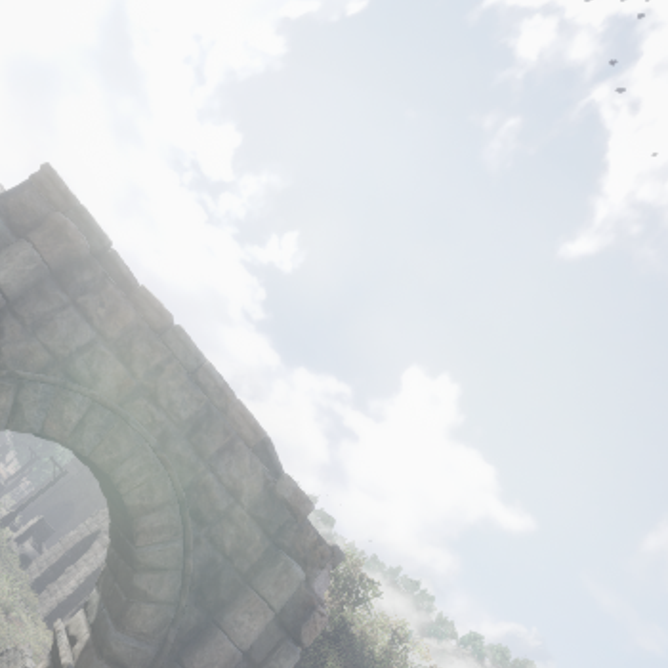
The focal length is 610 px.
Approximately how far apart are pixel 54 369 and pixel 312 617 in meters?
5.06

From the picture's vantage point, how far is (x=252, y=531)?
29.7 ft

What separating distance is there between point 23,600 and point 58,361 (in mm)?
23412

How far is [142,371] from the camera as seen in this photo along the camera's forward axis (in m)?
8.65

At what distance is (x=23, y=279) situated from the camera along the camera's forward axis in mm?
7923

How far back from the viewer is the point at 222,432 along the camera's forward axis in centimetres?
904

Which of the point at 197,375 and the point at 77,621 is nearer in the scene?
the point at 197,375

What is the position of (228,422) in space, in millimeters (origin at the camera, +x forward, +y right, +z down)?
(9096, -1564, 1265)

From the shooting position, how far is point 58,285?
8.30m

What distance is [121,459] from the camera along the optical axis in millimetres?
8344

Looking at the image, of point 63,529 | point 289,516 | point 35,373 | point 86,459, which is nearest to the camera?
point 35,373

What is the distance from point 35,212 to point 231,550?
17.7 feet

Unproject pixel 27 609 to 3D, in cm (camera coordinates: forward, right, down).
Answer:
(2592, -1247, 1109)

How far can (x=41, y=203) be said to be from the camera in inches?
328

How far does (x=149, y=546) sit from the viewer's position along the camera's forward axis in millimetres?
8358

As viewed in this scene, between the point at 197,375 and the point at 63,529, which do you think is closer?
the point at 197,375

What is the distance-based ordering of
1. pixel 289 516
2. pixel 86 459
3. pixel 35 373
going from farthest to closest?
pixel 289 516 > pixel 86 459 > pixel 35 373

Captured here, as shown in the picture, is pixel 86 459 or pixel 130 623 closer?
pixel 130 623

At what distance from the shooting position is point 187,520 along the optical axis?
28.1 feet

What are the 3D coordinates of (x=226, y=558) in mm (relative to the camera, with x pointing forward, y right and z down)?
(8831, -1525, 3115)

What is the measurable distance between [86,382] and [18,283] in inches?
60.6

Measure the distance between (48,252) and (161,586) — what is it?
15.2 feet

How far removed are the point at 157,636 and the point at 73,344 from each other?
398cm
